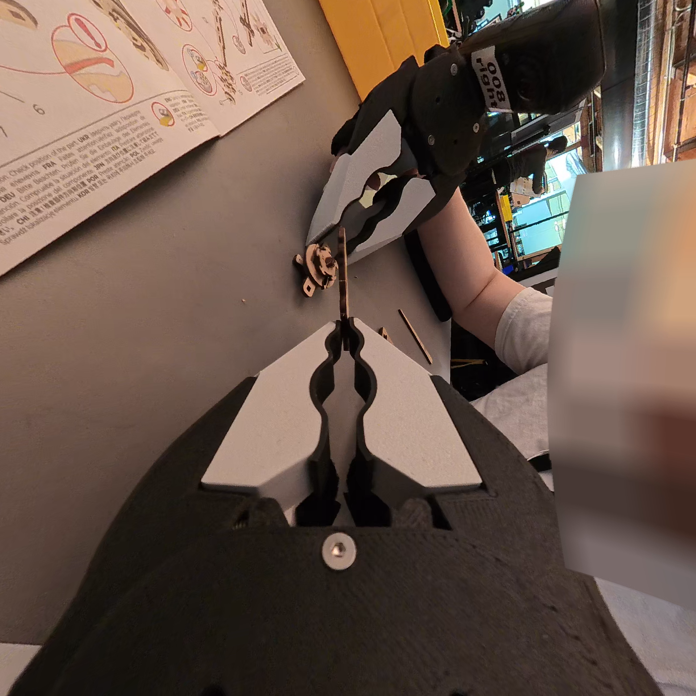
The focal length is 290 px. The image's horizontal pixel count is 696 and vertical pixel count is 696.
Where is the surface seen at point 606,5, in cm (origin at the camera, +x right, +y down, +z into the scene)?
(353.1, -468.6, 399.3)

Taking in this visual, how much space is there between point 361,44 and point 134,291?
15.95 inches

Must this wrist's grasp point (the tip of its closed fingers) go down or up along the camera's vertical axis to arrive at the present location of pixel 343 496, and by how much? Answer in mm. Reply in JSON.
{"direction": "down", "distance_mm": 113}

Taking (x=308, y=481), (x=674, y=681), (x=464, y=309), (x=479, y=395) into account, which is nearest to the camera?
(x=308, y=481)

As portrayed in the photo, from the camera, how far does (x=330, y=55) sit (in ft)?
1.044

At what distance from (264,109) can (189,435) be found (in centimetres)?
23.2

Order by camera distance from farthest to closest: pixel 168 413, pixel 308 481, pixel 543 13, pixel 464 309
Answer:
pixel 464 309, pixel 543 13, pixel 168 413, pixel 308 481

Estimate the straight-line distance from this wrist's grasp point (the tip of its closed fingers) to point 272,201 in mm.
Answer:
105

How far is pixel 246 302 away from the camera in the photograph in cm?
15.9

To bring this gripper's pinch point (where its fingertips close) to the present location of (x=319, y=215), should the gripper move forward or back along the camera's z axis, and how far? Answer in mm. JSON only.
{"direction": "forward", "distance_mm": 53}

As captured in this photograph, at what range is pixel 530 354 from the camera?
1.354 feet

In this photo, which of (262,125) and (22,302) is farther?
(262,125)

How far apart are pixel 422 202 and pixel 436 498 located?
225mm

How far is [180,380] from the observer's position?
0.123 metres

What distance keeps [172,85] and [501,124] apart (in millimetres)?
2605

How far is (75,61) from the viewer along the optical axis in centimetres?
9.8

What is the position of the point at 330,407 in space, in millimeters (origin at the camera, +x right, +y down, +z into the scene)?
(-12, 41, 202)

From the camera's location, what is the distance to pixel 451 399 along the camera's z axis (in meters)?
0.086

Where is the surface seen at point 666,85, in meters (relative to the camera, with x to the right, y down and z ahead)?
(4.404, -3.636, 4.043)

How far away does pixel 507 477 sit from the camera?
0.215 ft

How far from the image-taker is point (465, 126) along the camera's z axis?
21.5 cm

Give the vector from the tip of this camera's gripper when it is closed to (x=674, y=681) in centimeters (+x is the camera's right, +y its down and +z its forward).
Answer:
(21.5, 23.3, 3.9)

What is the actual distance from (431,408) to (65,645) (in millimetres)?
82

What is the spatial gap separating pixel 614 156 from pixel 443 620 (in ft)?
24.263

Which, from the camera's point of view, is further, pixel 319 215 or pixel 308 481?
pixel 319 215

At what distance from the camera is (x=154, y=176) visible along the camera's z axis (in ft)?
0.427

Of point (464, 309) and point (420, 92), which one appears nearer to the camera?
point (420, 92)
